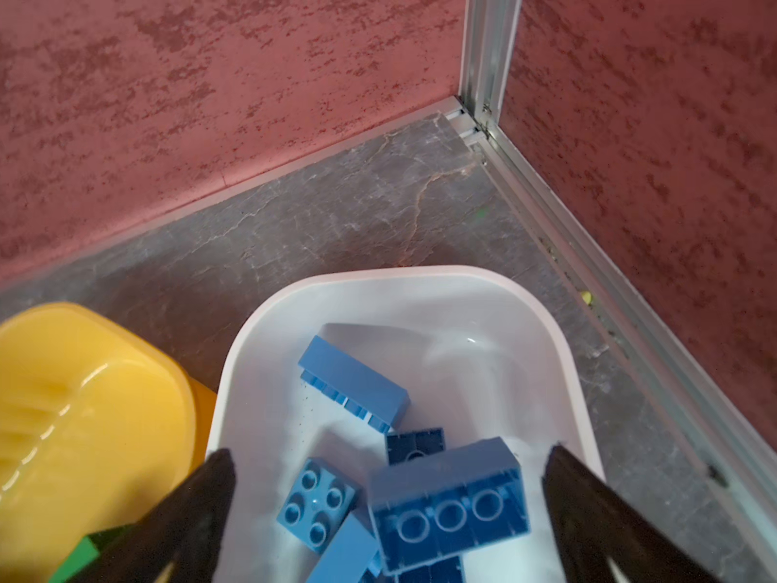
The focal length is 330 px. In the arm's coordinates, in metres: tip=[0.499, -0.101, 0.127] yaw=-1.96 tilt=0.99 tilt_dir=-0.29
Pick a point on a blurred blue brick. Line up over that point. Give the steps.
Blurred blue brick: at (449, 499)
Going straight down, the gripper lands at: (398, 473)
Offset right in the picture ≈ 0.020 m
Offset up in the picture ≈ -0.008 m
Picture right, in the arm's axes = (cos(yaw), sin(yaw)) = (cos(-1.96), sin(-1.96)) = (-0.379, -0.925)
Picture up, in the arm's axes = (-sin(yaw), cos(yaw)) = (0.925, -0.379)
Move = offset right * picture right + offset up * picture up = 0.020 * (-0.379, -0.925) + (-0.008) * (0.925, -0.379) = (-0.015, -0.015) m
Goal = tip + move = (0.499, -0.101) + (-0.015, -0.015) = (0.484, -0.116) m
Length of the move = sqrt((-0.015)^2 + (-0.015)^2) = 0.021 m
Lined up to begin with (within 0.02 m)? 0.021 >= 0.02, so no
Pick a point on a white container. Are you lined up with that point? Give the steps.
White container: at (379, 275)
Going straight down, the gripper lands at: (398, 473)
Offset right in the picture ≈ -0.006 m
Offset up in the picture ≈ 0.086 m
Picture right, in the arm's axes = (cos(yaw), sin(yaw)) = (cos(-1.96), sin(-1.96)) = (-0.379, -0.925)
Picture up, in the arm's axes = (-sin(yaw), cos(yaw)) = (0.925, -0.379)
Move = offset right * picture right + offset up * picture up = -0.006 * (-0.379, -0.925) + 0.086 * (0.925, -0.379) = (0.082, -0.027) m
Goal = tip + move = (0.499, -0.101) + (0.082, -0.027) = (0.581, -0.128) m
Length of the move = sqrt(0.082^2 + (-0.027)^2) = 0.086 m
Lined up (within 0.02 m)? 0.086 >= 0.02, so no
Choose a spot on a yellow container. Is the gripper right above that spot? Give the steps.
Yellow container: at (51, 394)
Going straight down, the gripper lands at: (398, 473)
Offset right in the picture ≈ -0.239 m
Offset up in the picture ≈ 0.047 m
Picture right, in the arm's axes = (cos(yaw), sin(yaw)) = (cos(-1.96), sin(-1.96)) = (-0.379, -0.925)
Picture up, in the arm's axes = (-sin(yaw), cos(yaw)) = (0.925, -0.379)
Move = offset right * picture right + offset up * picture up = -0.239 * (-0.379, -0.925) + 0.047 * (0.925, -0.379) = (0.134, 0.203) m
Goal = tip + move = (0.499, -0.101) + (0.134, 0.203) = (0.633, 0.102) m
Length of the move = sqrt(0.134^2 + 0.203^2) = 0.243 m
Lined up (within 0.02 m)? 0.243 >= 0.02, so no
